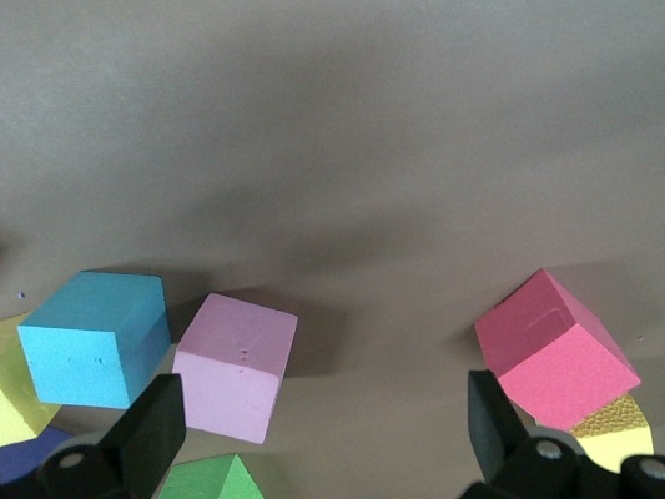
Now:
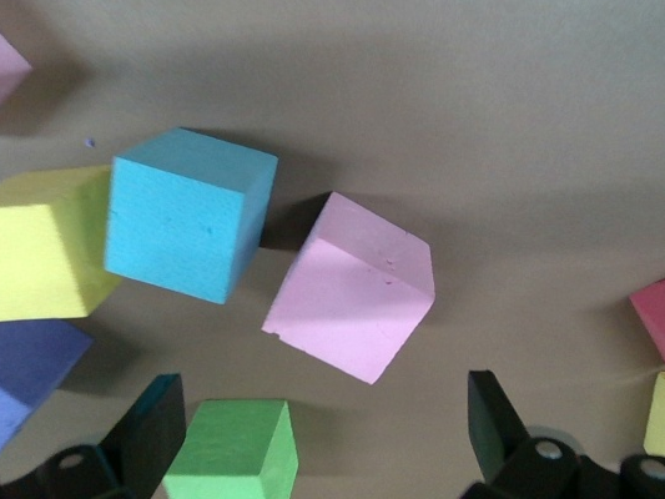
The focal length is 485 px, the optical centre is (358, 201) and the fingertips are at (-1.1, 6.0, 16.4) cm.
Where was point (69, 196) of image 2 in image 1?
[2, 352]
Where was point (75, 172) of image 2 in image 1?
[11, 324]
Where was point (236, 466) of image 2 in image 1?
out of view
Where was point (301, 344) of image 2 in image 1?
[198, 425]
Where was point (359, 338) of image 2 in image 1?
[238, 414]
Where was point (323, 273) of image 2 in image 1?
[191, 374]
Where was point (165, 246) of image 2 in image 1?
[74, 377]
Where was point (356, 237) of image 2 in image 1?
[217, 336]
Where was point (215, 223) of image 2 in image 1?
[102, 355]
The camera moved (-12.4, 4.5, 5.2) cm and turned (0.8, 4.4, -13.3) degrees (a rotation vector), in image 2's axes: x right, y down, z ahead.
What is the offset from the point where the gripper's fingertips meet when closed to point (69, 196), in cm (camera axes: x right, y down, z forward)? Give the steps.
Match in image 1: (2, 352)
Lens distortion: small
Without the rotation = (2, 352) rotated by (-0.8, -4.4, 13.3) degrees = (-89, 273)
Disparity in x = -89 - 69 = -158 px
Pixels from centre = -89 - 358 = -447 px
Depth = (focal length * move right - pixels from centre * move ahead) / disparity = (485 * (-12.4) - (-447) * 5.2) / (-158) = (-6014 - (-2324.4)) / (-158) = -3689.6 / (-158) = 23.4 cm
Right of the camera: about -14.1 cm
Down from the camera: about -0.3 cm
Offset = (right, down, depth) - fingertips = (-14.1, -0.3, 23.4) - (-1.1, 6.0, 16.4) = (-13.0, -6.3, 7.0) cm
Is that point where the fingertips would close? no
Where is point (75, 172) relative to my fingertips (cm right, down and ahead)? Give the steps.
Match in image 1: (11, 324)
Lens distortion: small
Without the rotation = (11, 324) rotated by (-0.8, -4.4, 13.3) degrees = (-71, 246)
Disparity in x = -71 - 75 = -146 px
Pixels from centre = -71 - 358 = -429 px
Depth = (focal length * move right - pixels from centre * move ahead) / disparity = (485 * (-12.4) - (-429) * 5.2) / (-146) = (-6014 - (-2230.8)) / (-146) = -3783.2 / (-146) = 25.9 cm
Right of the camera: about -15.3 cm
Down from the camera: about -1.6 cm
Offset = (right, down, depth) - fingertips = (-15.3, -1.6, 25.9) - (-1.1, 6.0, 16.4) = (-14.2, -7.6, 9.5) cm
Is that point where the fingertips would close? no
